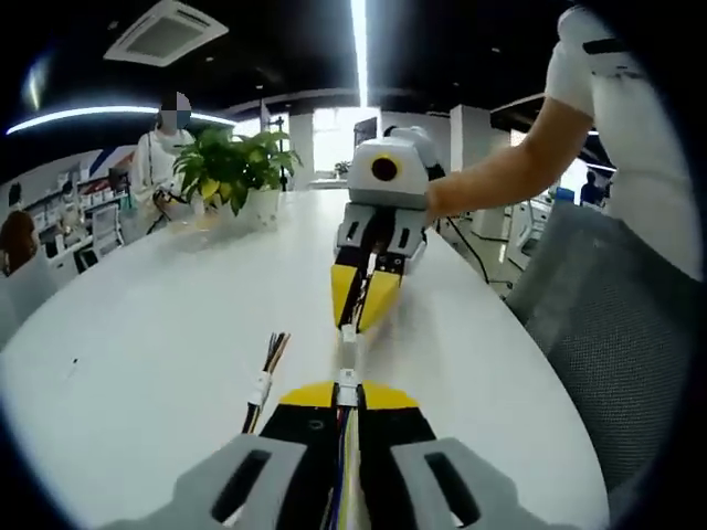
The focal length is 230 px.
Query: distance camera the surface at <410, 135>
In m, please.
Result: About 0.199 metres.
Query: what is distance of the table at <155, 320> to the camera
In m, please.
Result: That's 0.239 metres.
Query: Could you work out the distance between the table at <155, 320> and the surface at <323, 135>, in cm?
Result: Close to 564.6 centimetres.
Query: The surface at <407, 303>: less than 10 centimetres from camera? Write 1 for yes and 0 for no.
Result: 0
